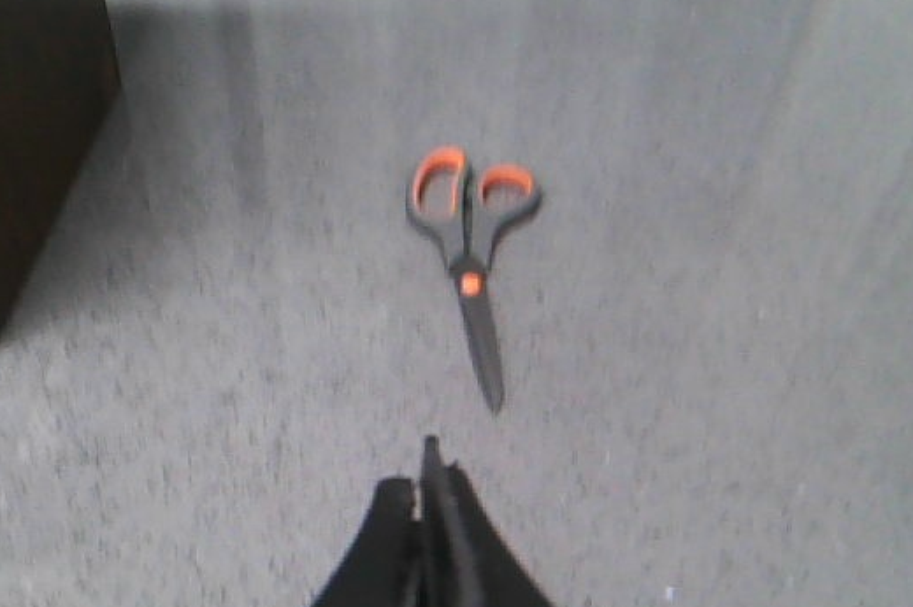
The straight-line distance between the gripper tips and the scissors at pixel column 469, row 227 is 374 millimeters.
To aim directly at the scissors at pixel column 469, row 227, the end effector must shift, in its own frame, down.
